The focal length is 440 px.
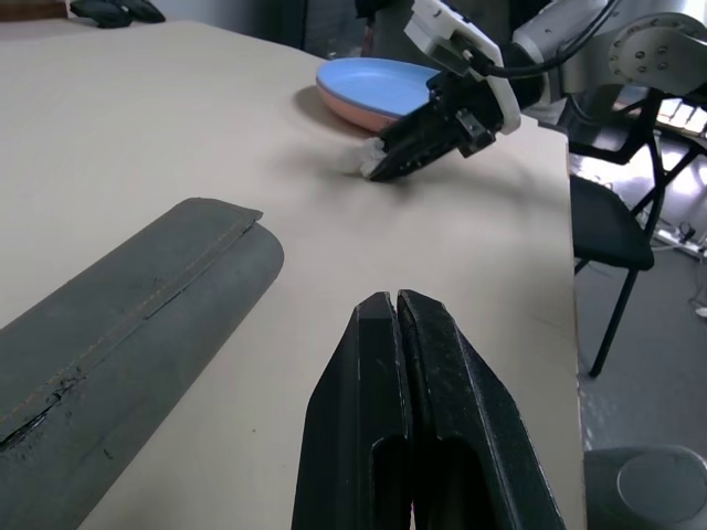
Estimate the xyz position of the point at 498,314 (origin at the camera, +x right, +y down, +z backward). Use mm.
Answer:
(81, 26, -244)

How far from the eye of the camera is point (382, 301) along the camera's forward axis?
8.5 cm

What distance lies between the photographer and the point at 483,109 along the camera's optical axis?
30.3 centimetres

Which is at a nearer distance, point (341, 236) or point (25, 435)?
point (25, 435)

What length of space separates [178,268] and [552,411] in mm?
177

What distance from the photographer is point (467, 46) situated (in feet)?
0.883

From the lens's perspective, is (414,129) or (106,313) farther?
(414,129)

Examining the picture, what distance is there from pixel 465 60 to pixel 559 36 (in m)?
0.078

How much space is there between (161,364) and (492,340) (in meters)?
0.158

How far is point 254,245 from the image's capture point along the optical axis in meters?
0.206

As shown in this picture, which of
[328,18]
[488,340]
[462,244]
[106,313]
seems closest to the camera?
[106,313]

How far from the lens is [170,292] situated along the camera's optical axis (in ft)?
0.558

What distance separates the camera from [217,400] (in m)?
0.172

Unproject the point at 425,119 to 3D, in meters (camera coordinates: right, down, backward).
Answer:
(0.052, -0.108, -0.316)

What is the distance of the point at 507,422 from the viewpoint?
2.42 inches

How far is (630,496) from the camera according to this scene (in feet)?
1.023

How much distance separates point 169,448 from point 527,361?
0.167m

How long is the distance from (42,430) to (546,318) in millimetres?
235

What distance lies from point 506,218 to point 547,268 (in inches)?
2.40

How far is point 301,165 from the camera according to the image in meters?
0.345

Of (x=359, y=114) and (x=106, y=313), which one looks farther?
(x=359, y=114)

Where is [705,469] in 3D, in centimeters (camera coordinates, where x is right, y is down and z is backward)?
(24.3, 14.1, -29.7)

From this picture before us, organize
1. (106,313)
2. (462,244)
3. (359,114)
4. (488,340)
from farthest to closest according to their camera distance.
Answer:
1. (359,114)
2. (462,244)
3. (488,340)
4. (106,313)
